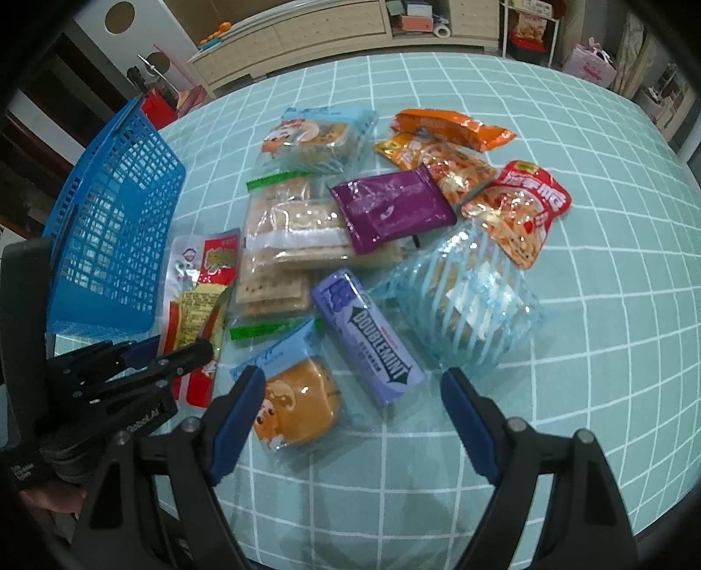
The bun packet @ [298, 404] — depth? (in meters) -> 0.136 meters.
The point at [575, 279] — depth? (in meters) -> 0.134 meters.
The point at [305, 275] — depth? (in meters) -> 0.171 meters.
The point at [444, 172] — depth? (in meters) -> 0.174 meters.
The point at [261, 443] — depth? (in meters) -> 0.154 meters.
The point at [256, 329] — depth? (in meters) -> 0.176 meters.
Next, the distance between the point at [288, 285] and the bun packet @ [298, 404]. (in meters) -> 0.075 meters.
